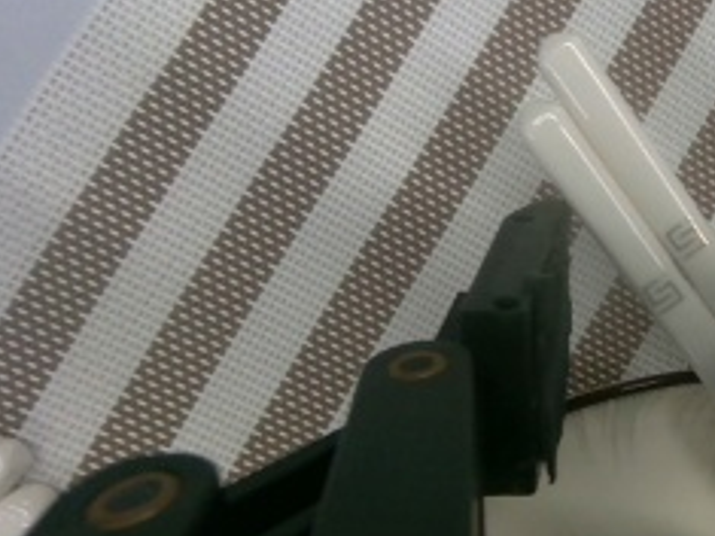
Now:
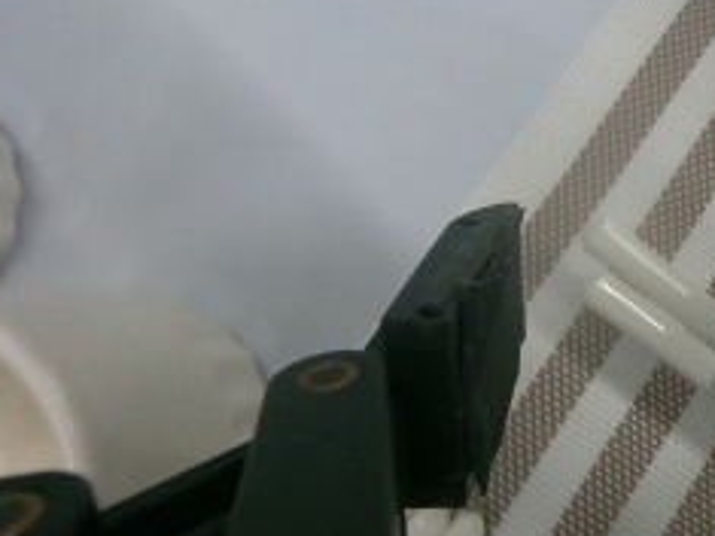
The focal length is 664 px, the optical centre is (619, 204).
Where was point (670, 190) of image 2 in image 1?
[344, 56]
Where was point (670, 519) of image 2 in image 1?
hidden
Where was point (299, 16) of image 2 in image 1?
out of view
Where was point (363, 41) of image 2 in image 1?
out of view
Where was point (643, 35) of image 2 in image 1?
out of view
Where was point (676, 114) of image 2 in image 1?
out of view
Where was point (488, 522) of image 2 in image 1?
hidden
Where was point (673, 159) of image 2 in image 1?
[345, 13]
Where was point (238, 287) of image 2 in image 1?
out of view
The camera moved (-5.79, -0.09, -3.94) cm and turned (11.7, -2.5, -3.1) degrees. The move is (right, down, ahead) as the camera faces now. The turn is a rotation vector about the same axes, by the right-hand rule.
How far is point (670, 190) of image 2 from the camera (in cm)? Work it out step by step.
In image 1: (344, 56)
Lens distortion: small
Corrected for the turn = (344, 56) rotated by (-11.7, 2.5, 3.1) degrees = (388, 182)
Parallax in x = 388 - 670 = -282 px
Pixels from centre = 388 - 619 = -231 px
Depth = (focal length * move right - pixels from centre * move ahead) / parallax = (664 * (-5.79) - (-231) * (-3.94)) / (-282) = (-3844.56 - 910.14) / (-282) = -4754.7 / (-282) = 16.9 cm
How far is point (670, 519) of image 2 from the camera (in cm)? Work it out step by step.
In image 1: hidden, so can't triangulate
Depth ≈ 15.6 cm
